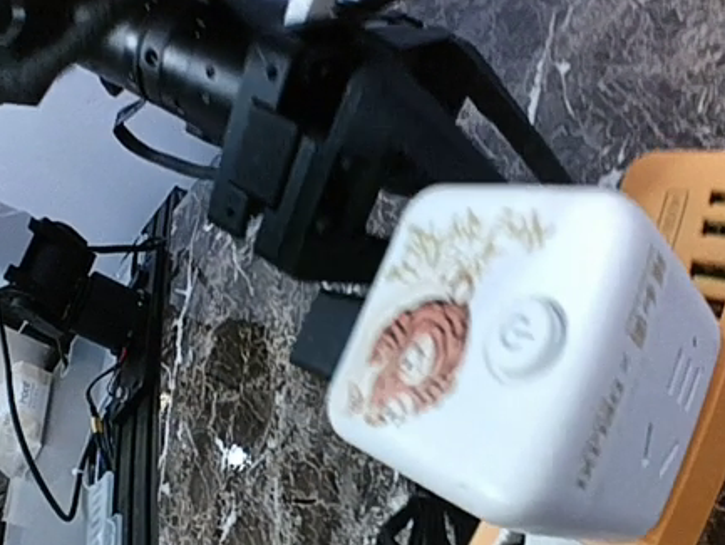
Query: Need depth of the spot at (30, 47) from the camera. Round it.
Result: Approximately 18 centimetres.
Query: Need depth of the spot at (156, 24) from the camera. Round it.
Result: Approximately 17 centimetres.
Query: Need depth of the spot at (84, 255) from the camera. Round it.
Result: Approximately 47 centimetres.
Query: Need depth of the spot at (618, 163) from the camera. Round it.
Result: Approximately 20 centimetres.
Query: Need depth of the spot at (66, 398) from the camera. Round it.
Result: Approximately 65 centimetres.
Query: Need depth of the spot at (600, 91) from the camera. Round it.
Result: Approximately 23 centimetres.
